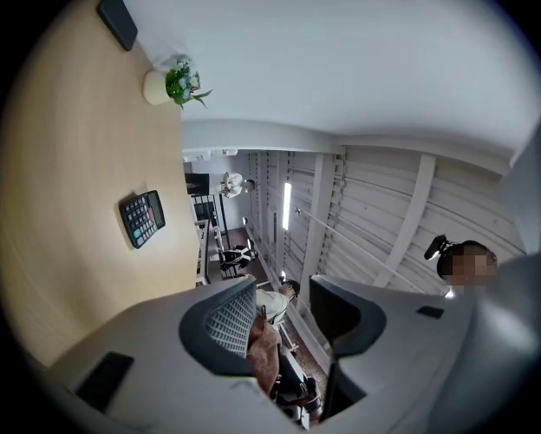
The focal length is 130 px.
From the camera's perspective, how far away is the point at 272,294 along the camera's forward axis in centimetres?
112.0

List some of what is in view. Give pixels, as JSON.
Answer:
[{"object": "cloth", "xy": [263, 350]}, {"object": "calculator", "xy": [142, 218]}]

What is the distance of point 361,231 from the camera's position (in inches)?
77.26

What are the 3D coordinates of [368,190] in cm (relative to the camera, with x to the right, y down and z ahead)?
(153.8, -41.2, 173.2)

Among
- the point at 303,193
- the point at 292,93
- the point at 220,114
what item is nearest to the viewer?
the point at 292,93

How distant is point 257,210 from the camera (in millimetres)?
5123

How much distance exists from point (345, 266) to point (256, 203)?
3732 mm

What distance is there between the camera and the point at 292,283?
139.2cm

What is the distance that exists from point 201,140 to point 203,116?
0.291m

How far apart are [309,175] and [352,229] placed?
1610mm

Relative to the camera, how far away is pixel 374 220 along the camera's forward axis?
67.08 inches

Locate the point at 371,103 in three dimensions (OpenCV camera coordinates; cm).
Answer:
(59.4, -67.9, 49.0)

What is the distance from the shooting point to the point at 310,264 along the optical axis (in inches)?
124.46

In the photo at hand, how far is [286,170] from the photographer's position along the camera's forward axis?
3902 millimetres

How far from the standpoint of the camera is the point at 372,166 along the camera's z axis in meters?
1.564

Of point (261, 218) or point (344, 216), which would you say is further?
point (261, 218)

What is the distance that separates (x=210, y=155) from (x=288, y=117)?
1.571 meters

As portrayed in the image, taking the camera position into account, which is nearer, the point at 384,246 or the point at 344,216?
the point at 384,246
